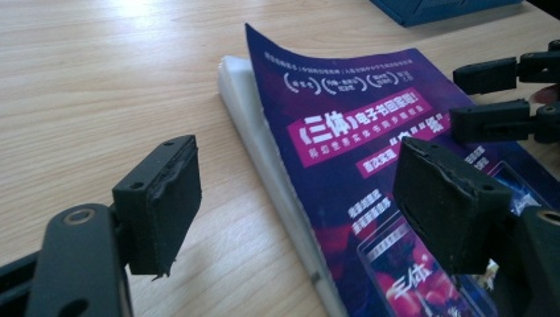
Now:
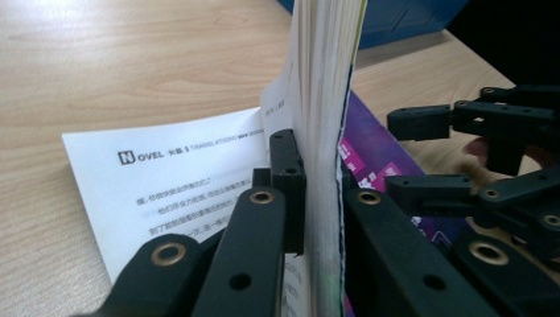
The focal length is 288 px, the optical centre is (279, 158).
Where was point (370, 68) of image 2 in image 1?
[439, 37]
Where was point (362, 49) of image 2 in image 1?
[432, 21]
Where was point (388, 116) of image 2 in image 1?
[454, 72]
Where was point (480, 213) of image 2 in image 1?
[539, 129]
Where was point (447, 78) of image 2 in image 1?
[524, 45]
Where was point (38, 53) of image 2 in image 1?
[188, 29]
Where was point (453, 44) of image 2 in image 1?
[534, 14]
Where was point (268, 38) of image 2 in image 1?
[345, 15]
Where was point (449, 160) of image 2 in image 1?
hidden
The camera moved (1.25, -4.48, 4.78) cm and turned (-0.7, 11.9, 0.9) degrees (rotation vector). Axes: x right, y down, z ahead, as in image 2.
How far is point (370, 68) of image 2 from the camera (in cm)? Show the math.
Match in image 1: (439, 37)
Lens distortion: small
Without the rotation = (439, 37) rotated by (0.7, -11.9, -0.9) degrees = (367, 41)
Disparity in y = 41 - 68 = -27 px
Pixels from centre = 41 - 158 = -117 px
Depth = (focal length * move down - pixels from centre * move ahead) / disparity = (288 * (-4.48) - (-117) * 4.78) / (-27) = (-1290.24 - (-559.26)) / (-27) = -730.98 / (-27) = 27.1 cm
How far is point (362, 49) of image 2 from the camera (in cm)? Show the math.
Match in image 1: (432, 21)
Lens distortion: small
Without the rotation = (432, 21) rotated by (0.7, -11.9, -0.9) degrees = (361, 26)
Disparity in y = 26 - 49 = -23 px
Pixels from centre = 26 - 158 = -132 px
Depth = (focal length * move down - pixels from centre * move ahead) / disparity = (288 * (-4.48) - (-132) * 4.78) / (-23) = (-1290.24 - (-630.96)) / (-23) = -659.28 / (-23) = 28.7 cm
